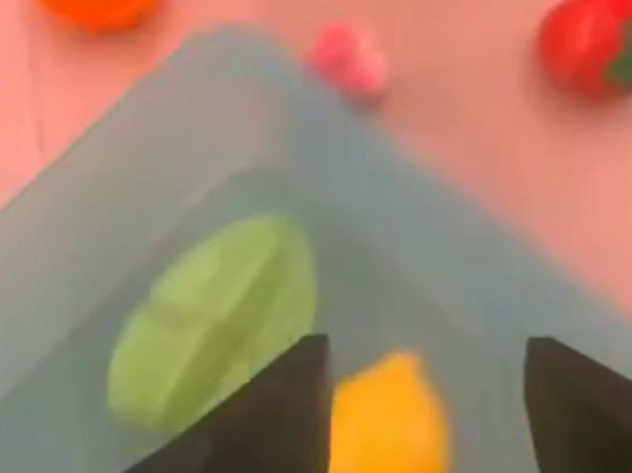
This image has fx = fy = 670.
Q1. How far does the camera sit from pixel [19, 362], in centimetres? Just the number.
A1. 23.0

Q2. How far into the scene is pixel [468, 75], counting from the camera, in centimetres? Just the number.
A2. 26.4

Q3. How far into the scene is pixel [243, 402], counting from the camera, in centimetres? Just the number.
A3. 7.7

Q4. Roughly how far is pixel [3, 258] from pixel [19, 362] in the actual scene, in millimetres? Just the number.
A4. 38

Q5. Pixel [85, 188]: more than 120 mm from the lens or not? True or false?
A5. True

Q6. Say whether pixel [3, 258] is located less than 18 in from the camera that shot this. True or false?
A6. True

